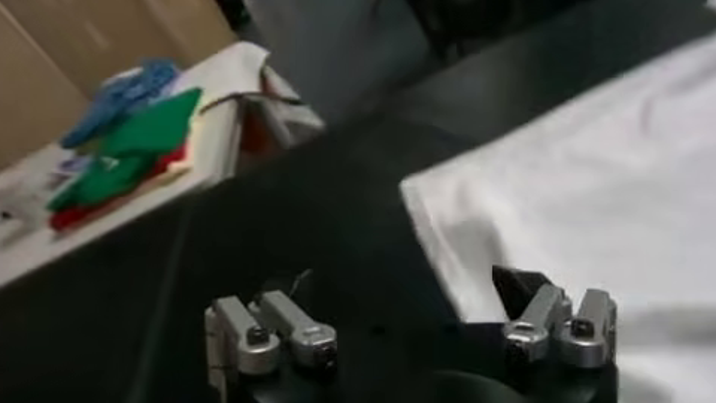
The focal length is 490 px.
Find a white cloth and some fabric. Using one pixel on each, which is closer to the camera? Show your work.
White cloth: pixel (671, 194), depth ≈ 33.3 cm
Fabric: pixel (151, 133), depth ≈ 81.7 cm
Compare the depths: 33.3 < 81.7
Closer: white cloth
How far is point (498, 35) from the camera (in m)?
1.649
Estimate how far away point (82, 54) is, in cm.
196.6
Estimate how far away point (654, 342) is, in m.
0.268
